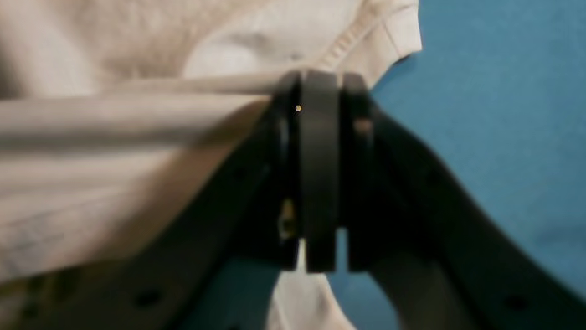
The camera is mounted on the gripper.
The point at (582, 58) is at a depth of 20.1 centimeters.
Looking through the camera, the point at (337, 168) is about 9.4 centimeters away.
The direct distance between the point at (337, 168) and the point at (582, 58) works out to 17.3 centimeters.
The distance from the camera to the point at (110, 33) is 20.7 centimeters.
